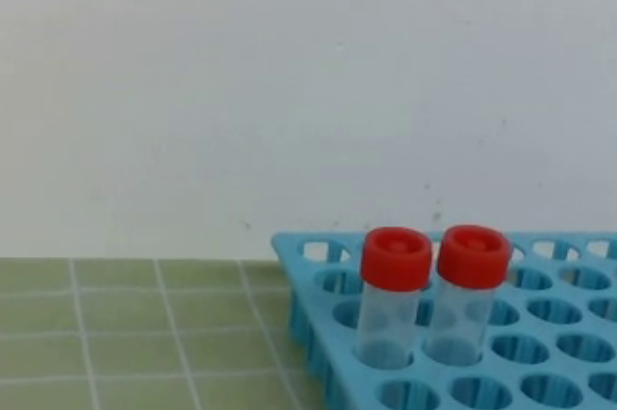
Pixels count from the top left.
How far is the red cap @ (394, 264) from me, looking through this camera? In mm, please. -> about 492 millimeters
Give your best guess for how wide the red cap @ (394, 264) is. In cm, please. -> about 3.0 centimeters
